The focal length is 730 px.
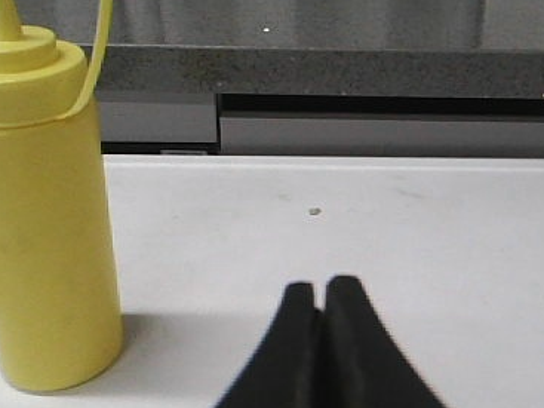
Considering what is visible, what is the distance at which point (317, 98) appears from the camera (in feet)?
2.017

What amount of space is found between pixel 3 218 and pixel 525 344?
274 millimetres

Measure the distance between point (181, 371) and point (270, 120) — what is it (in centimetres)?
27.3

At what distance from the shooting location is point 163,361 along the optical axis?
399 millimetres

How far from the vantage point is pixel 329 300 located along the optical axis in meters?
0.107

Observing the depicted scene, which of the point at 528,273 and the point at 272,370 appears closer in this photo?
the point at 272,370

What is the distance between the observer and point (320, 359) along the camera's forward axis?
9.1 centimetres

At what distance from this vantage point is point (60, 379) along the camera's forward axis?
0.377m

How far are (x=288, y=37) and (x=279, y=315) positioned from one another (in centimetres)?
51.6

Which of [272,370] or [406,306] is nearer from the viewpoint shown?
[272,370]

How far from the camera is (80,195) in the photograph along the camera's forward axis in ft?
1.118

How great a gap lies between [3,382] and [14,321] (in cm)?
4.6

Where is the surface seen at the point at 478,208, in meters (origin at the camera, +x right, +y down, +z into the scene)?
(0.151, 0.004, 0.530)

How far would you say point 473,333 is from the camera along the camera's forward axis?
1.349 ft

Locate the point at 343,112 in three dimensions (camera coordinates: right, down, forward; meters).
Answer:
(0.060, -0.078, 0.611)

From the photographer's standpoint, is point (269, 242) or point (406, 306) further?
point (269, 242)

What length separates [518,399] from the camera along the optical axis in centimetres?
36.7
